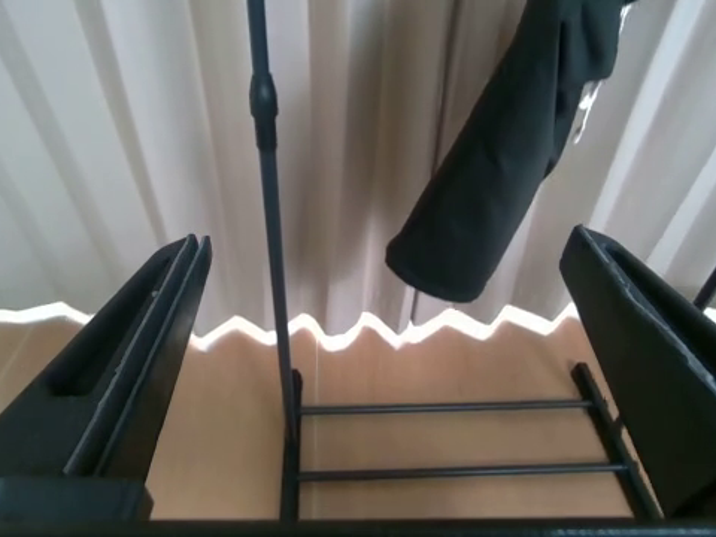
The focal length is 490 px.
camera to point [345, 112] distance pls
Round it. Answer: roughly 99 cm
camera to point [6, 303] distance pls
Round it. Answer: roughly 138 cm
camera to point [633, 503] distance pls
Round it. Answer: roughly 110 cm
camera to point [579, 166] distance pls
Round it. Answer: roughly 107 cm
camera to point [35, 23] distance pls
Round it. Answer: roughly 92 cm
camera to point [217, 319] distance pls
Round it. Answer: roughly 140 cm
